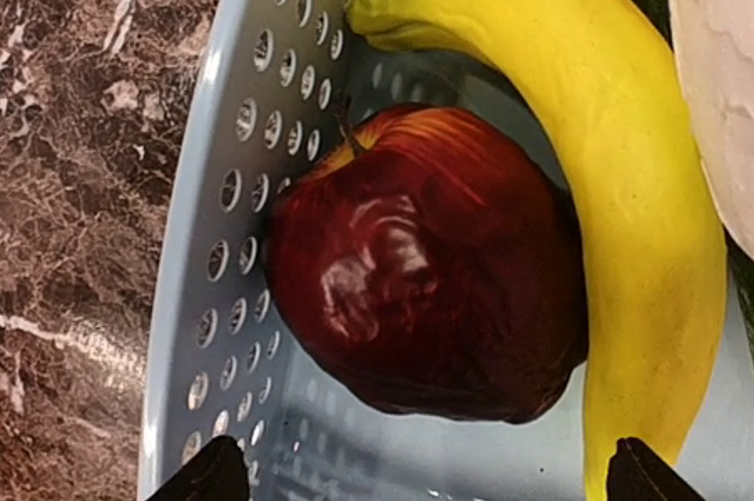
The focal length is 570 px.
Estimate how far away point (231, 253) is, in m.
0.12
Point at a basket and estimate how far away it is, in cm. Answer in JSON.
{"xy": [368, 496], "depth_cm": 17.6}
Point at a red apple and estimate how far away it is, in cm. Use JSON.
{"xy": [425, 254], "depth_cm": 11.0}
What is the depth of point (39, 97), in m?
0.19
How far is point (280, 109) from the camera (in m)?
0.13
